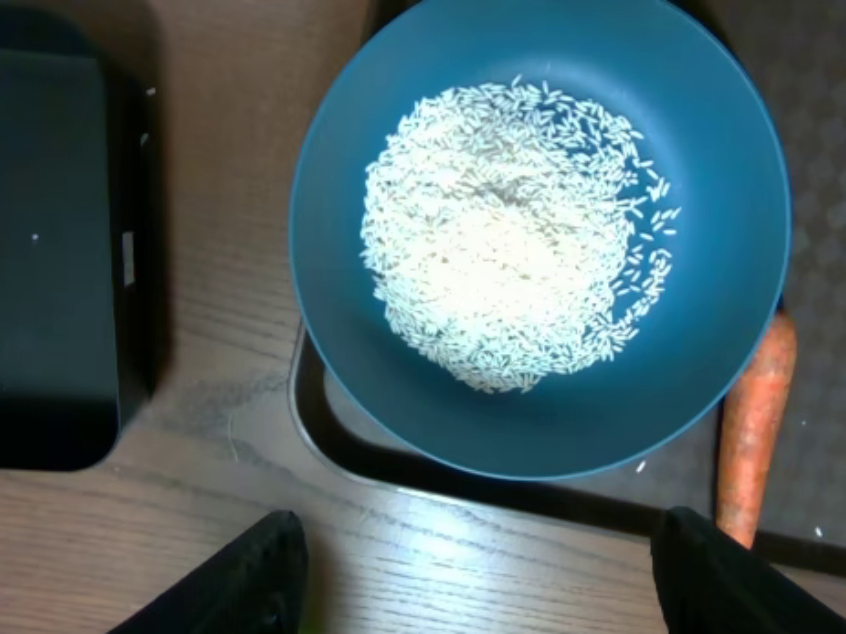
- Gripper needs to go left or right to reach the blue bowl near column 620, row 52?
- I'd say right.
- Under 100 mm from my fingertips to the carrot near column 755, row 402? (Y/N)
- N.
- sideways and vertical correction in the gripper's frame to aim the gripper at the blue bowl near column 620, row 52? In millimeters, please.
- Go 59 mm to the right and 68 mm up.
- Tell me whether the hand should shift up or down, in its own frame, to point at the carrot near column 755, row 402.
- In the gripper's own frame, the vertical direction toward the carrot near column 755, row 402 is down.
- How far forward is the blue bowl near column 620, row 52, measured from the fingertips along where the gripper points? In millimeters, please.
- 208 mm from the fingertips.
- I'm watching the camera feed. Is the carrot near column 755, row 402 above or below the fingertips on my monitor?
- The carrot near column 755, row 402 appears above the fingertips in the camera image.
